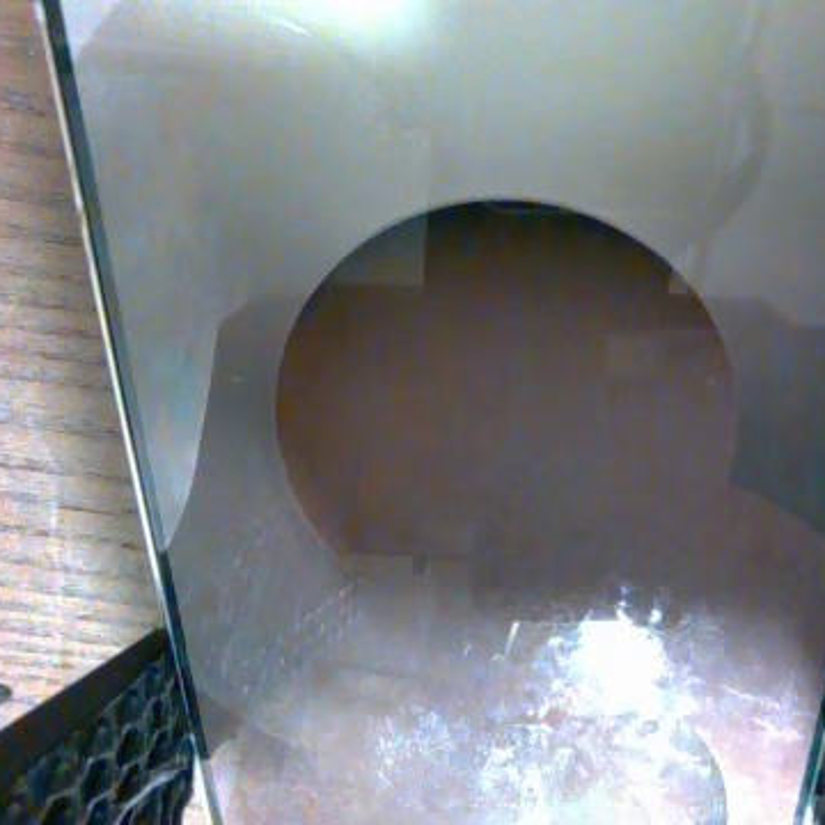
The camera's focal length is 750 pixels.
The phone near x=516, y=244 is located 2.2 in from the end effector's fingertips.
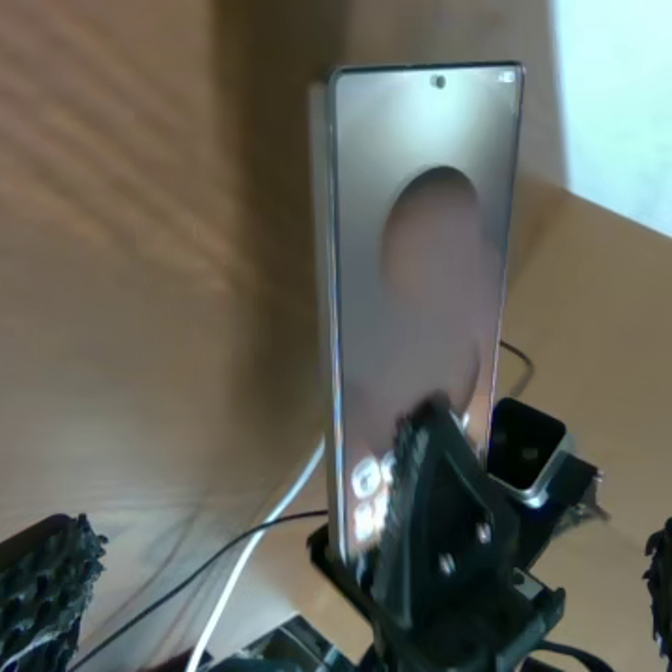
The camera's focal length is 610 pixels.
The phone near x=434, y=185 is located 5.0 in from the end effector's fingertips.
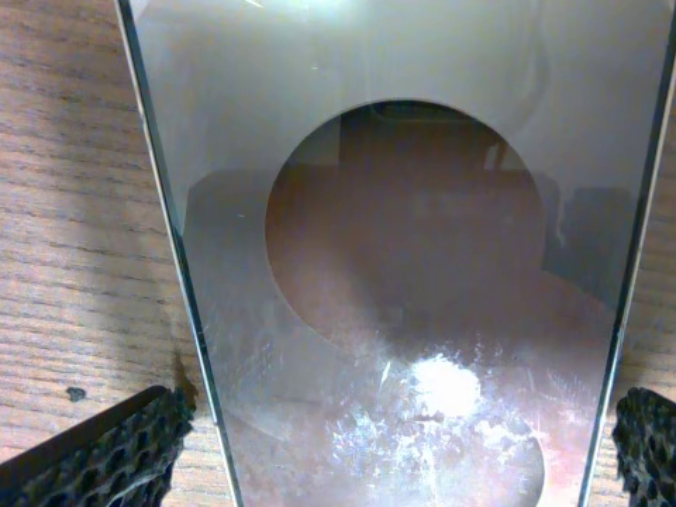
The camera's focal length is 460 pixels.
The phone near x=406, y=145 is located 2.2 in from the end effector's fingertips.
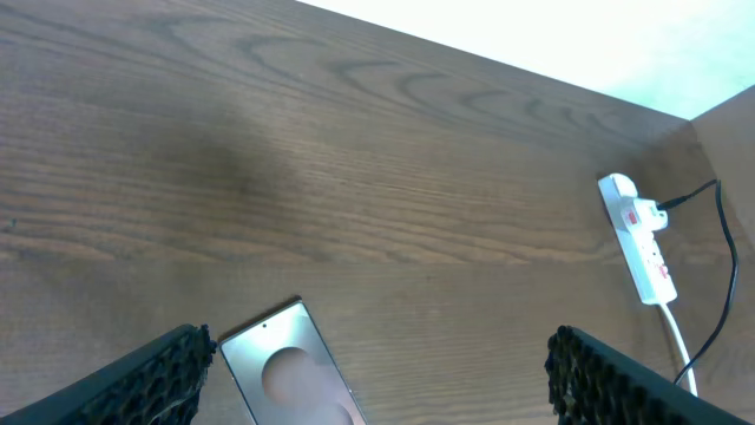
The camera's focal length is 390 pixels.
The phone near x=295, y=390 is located 9.9 in from the end effector's fingertips.
